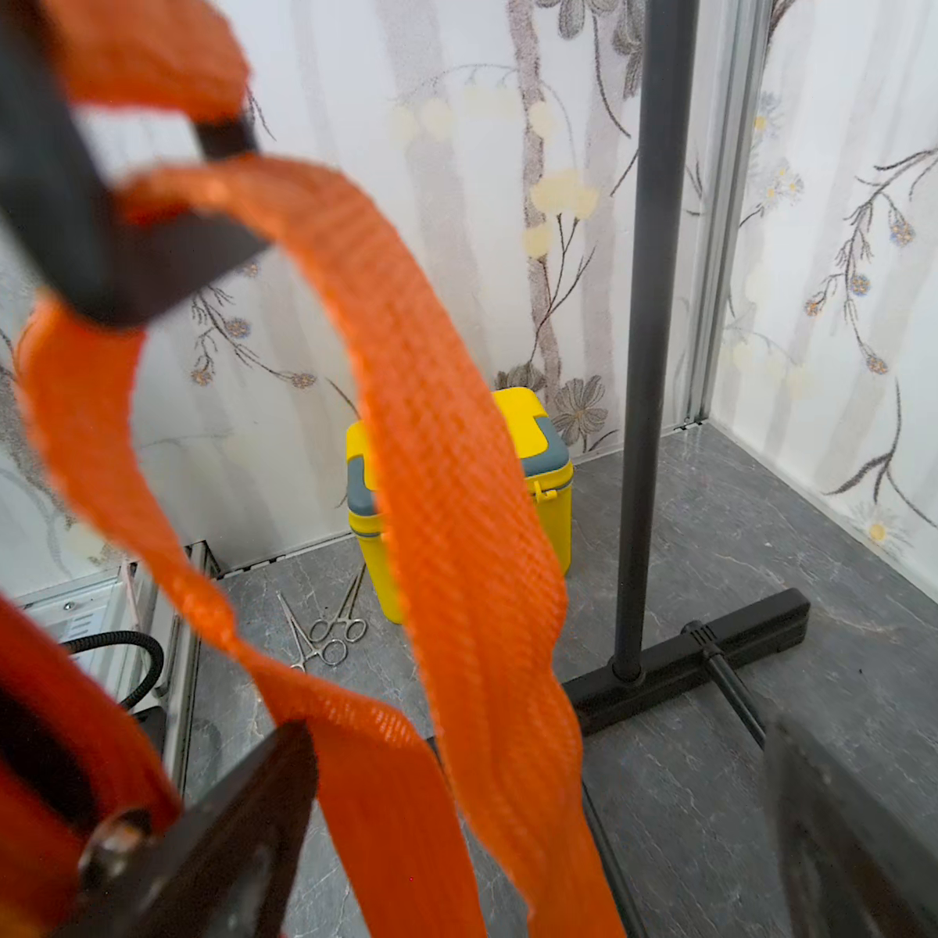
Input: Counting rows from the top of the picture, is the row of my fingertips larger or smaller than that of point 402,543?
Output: Larger
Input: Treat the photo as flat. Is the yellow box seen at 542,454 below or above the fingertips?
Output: Above
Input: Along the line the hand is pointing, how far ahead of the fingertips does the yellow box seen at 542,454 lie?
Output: 398 mm
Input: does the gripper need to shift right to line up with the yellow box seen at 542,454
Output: Yes
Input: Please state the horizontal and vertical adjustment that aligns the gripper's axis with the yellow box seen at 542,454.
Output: 14 mm to the right; 141 mm down
